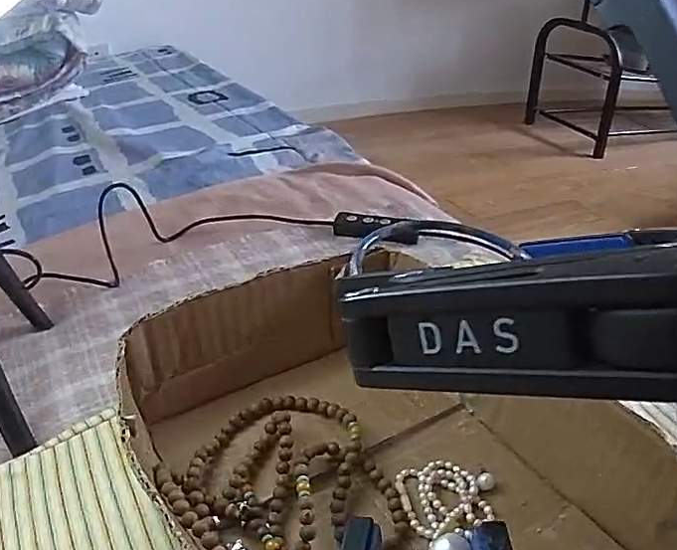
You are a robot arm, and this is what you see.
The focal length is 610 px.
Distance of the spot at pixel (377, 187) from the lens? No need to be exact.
Approximately 59 centimetres
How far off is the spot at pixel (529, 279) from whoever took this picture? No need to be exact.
Approximately 10 centimetres
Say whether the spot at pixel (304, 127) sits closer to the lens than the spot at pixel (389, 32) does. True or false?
True
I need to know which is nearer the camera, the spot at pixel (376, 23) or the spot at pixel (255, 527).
The spot at pixel (255, 527)
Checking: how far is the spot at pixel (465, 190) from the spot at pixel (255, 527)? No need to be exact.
Approximately 125 centimetres
